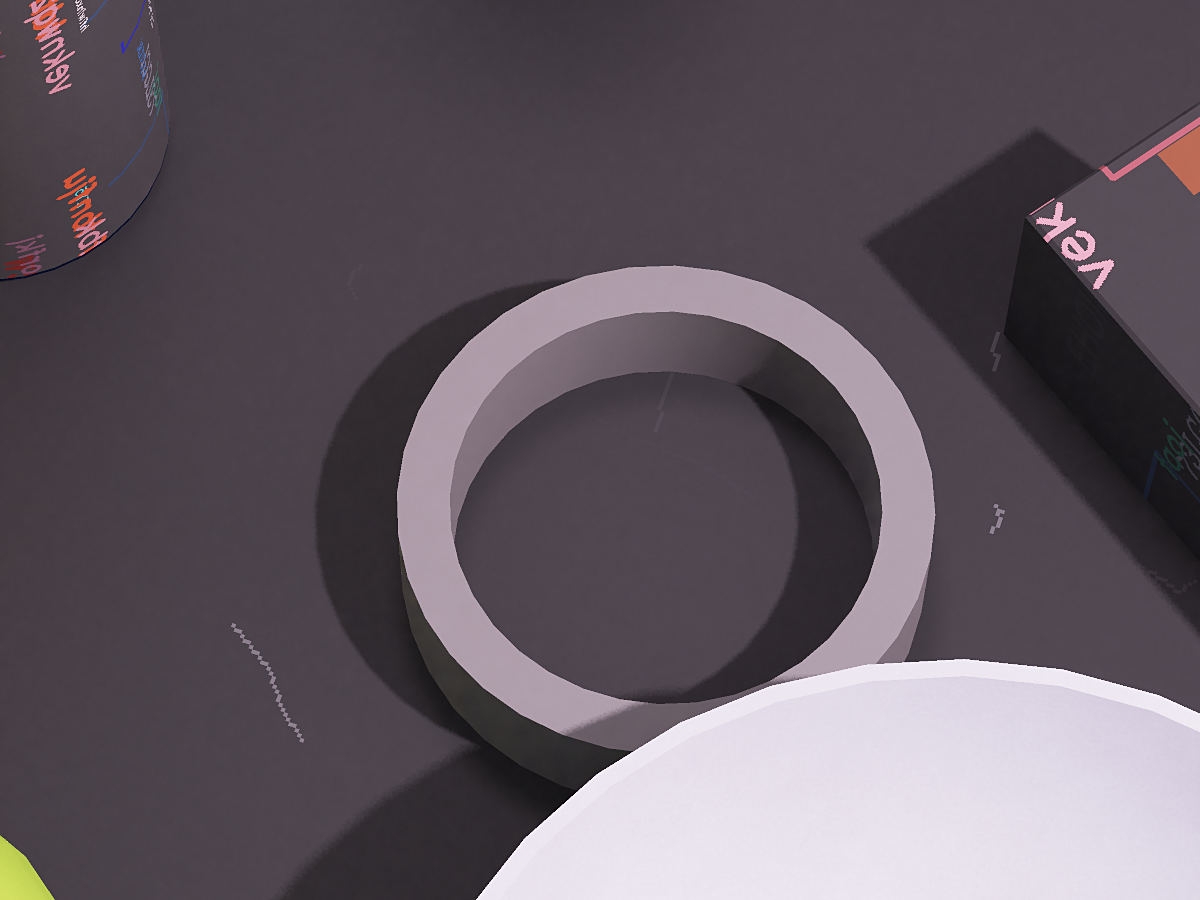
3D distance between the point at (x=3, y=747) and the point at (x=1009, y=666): 18.3cm
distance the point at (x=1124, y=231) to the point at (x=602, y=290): 9.4cm
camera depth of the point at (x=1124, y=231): 82.9cm
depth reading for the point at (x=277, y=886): 82.5cm
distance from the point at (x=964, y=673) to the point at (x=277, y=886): 13.1cm
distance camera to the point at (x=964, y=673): 77.9cm
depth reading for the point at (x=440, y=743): 83.7cm
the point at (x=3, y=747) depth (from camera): 83.6cm
